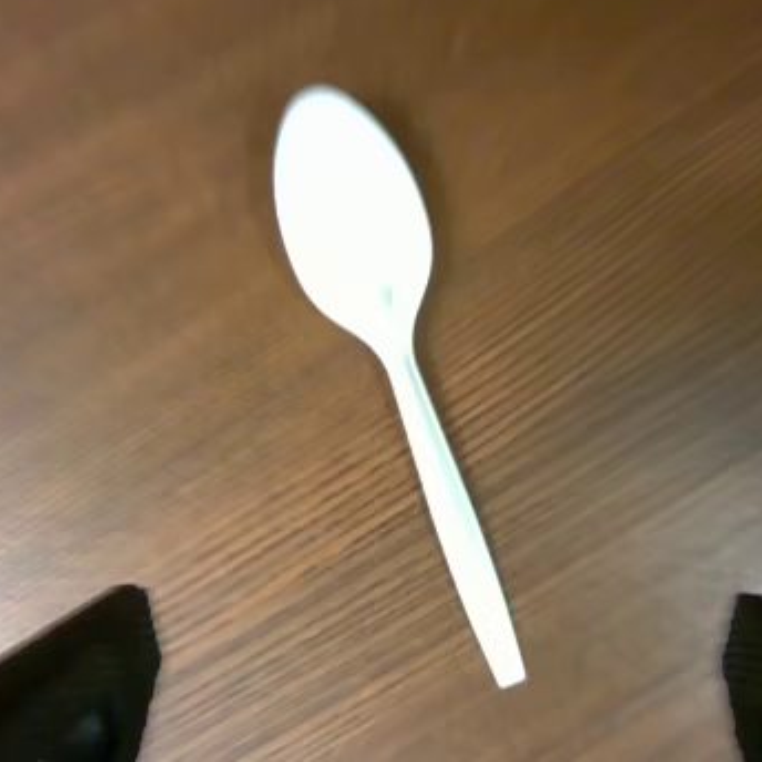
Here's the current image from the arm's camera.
From the jaws, how far left or right is the white spoon, in meters?
left: 0.022 m
What forward advance puts the fingertips level with the white spoon, in meters?
about 0.110 m
Using the camera on my hand, how far up or down is the white spoon from where I point, in meters?
up: 0.027 m
